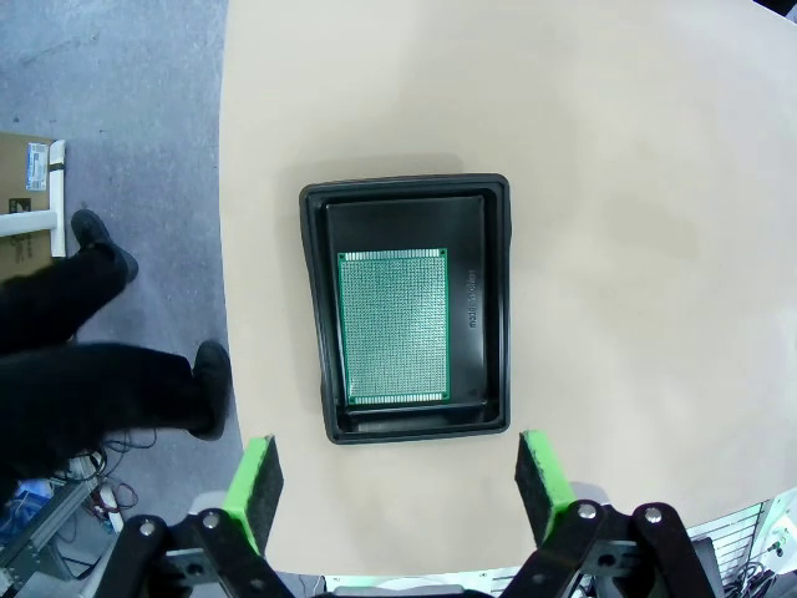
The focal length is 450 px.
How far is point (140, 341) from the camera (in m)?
1.22
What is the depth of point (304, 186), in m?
0.31
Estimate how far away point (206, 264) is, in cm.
117.2
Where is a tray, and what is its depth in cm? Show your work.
Position in the image: (496, 312)
Edges: (315, 315), (508, 302)
Size in pixels = sqrt((508 - 315)**2 + (315 - 302)**2) = 193 px
Real size ~ 13.1 cm
Distance from the camera = focal length * real size / size in pixels = 450 * 13.1 / 193 = 30.5 cm
